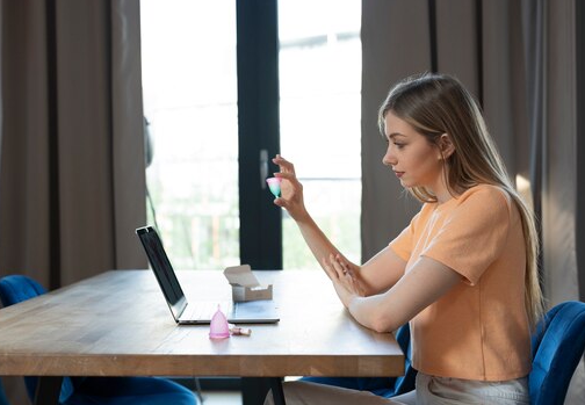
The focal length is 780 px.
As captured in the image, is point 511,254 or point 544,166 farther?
point 544,166

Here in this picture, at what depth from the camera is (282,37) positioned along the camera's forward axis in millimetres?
3692

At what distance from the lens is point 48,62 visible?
3.57m

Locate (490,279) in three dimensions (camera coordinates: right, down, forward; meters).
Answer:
(0.40, 0.15, 1.57)

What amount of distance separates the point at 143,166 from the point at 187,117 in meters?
0.42

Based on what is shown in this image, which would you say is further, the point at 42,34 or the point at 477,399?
the point at 42,34

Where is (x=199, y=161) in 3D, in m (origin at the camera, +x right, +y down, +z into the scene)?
(-0.45, -0.20, 3.78)

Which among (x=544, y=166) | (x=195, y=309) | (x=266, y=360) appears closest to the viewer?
(x=266, y=360)

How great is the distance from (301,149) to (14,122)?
132 cm

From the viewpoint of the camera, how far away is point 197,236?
3.78 m

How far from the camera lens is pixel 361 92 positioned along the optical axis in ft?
11.2

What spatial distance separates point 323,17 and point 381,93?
532mm

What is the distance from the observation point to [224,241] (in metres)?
3.77

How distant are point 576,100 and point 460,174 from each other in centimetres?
187

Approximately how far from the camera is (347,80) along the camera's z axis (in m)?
3.69

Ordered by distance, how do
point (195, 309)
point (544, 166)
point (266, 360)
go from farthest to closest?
point (544, 166) > point (195, 309) > point (266, 360)

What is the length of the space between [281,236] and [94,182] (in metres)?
0.90

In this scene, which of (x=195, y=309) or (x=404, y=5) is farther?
(x=404, y=5)

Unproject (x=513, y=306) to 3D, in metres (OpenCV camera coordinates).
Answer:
(0.45, 0.21, 1.59)

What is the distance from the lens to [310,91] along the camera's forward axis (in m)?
3.69

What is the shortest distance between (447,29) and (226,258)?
1458 mm

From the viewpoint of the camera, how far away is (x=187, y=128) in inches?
149

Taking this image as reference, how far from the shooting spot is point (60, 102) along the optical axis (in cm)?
350
